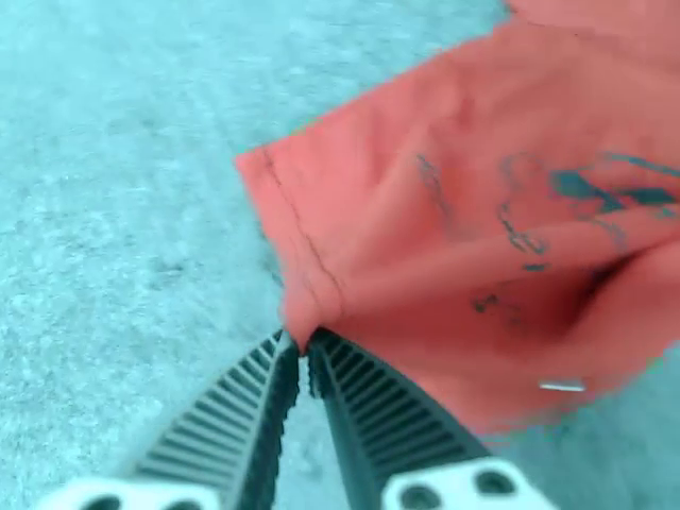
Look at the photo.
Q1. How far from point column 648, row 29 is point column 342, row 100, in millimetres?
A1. 172 millimetres

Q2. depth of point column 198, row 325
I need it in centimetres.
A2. 28.2 centimetres

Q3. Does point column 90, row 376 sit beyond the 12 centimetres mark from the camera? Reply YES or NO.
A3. YES

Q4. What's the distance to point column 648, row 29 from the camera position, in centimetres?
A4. 25.8 centimetres

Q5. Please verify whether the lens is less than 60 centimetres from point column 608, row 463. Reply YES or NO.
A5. YES

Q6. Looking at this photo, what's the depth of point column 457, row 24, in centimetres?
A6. 30.0 centimetres

